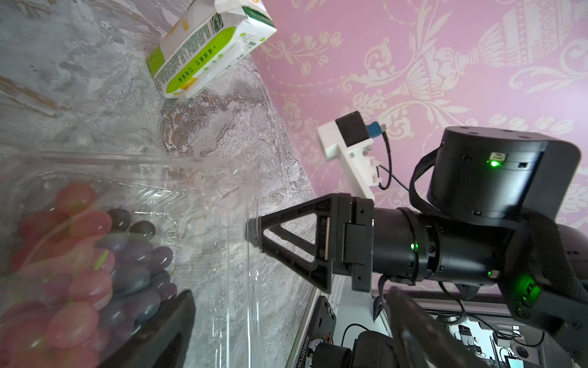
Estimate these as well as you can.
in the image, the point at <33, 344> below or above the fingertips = below
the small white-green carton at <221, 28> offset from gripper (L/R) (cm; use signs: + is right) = -6
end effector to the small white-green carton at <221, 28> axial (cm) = 14
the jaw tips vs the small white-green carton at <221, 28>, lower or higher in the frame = lower
